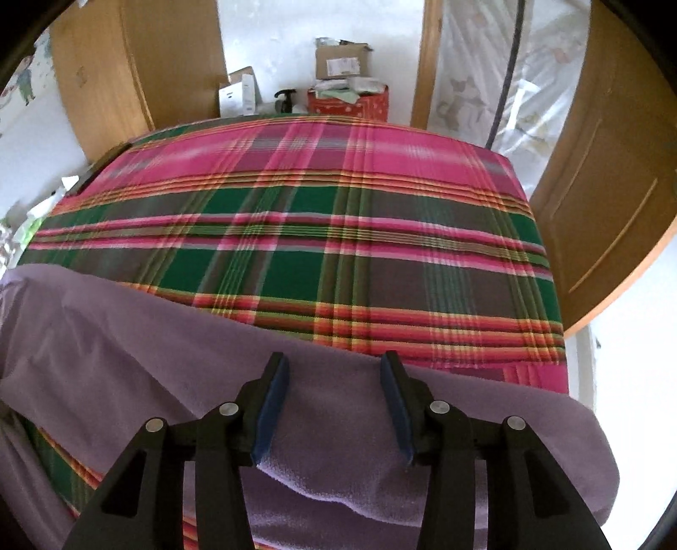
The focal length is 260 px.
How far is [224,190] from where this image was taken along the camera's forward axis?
0.693 feet

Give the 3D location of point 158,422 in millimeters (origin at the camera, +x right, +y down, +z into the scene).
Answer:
(-59, 43, 62)

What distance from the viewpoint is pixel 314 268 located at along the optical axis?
16.2 centimetres

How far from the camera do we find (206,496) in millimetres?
41

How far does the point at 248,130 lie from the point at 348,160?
0.161 meters

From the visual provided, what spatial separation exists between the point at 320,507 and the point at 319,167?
0.253m

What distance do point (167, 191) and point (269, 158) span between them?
0.116 m

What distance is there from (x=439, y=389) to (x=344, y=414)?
0.045 meters

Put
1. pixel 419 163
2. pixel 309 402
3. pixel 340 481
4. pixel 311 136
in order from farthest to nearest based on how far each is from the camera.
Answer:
1. pixel 311 136
2. pixel 419 163
3. pixel 309 402
4. pixel 340 481

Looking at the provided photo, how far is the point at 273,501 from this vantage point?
84mm

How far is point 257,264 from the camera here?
0.537 ft

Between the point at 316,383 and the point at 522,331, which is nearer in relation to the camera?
the point at 316,383

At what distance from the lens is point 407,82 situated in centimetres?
81.8

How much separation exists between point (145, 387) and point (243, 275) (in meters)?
0.093

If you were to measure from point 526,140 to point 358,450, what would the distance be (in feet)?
5.540

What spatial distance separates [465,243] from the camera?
173mm

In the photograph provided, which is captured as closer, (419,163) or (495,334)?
(495,334)

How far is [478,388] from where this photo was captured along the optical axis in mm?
106

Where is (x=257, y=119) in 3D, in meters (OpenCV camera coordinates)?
(-0.115, -0.247, 0.306)

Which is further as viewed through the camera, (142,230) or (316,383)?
(142,230)

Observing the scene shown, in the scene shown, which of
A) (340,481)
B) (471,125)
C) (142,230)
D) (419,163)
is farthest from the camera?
(471,125)

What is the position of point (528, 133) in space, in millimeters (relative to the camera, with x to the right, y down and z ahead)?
(1075, -885, 971)

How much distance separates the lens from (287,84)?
94.7cm
